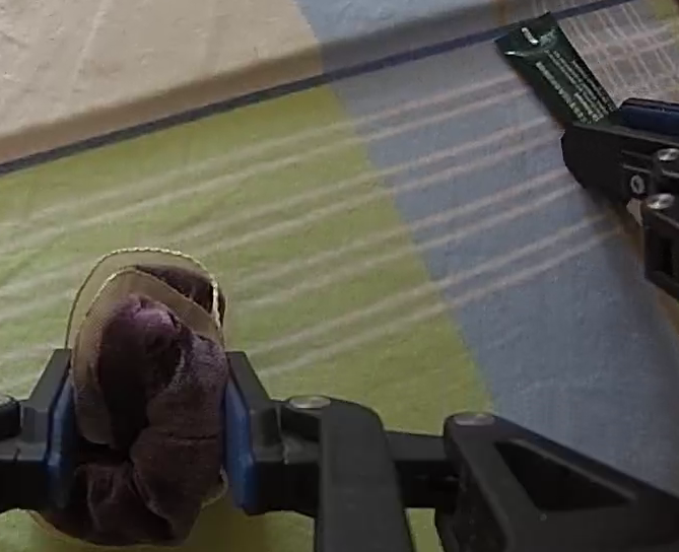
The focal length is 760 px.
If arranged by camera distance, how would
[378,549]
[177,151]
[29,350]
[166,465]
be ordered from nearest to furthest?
[378,549] < [166,465] < [29,350] < [177,151]

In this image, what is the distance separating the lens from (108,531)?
0.416 feet

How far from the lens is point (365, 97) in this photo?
0.213 m

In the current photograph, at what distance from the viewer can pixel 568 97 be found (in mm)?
232

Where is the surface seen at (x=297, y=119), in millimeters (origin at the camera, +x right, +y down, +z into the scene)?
(-11, -43, 205)

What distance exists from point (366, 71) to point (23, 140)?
10.0 cm

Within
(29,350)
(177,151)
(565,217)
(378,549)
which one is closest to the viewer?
(378,549)

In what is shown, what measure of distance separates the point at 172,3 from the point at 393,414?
131 millimetres

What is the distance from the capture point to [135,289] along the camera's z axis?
0.425 feet

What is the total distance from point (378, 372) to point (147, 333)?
2.98 inches

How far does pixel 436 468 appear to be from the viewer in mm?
102

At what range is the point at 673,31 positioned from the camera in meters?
0.261

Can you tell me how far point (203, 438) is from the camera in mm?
128

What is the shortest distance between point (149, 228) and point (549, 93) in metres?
0.133

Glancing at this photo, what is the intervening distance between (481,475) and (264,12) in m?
0.165

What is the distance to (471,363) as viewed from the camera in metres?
0.193

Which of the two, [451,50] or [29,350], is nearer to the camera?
[29,350]

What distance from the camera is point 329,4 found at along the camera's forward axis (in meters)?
0.221

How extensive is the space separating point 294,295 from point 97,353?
0.234 ft

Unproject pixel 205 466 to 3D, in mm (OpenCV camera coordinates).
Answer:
(-22, 34, 129)

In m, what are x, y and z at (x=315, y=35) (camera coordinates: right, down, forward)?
(-0.006, -0.070, 0.216)

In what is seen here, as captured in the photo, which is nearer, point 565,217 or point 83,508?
point 83,508

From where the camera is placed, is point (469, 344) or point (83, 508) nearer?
point (83, 508)
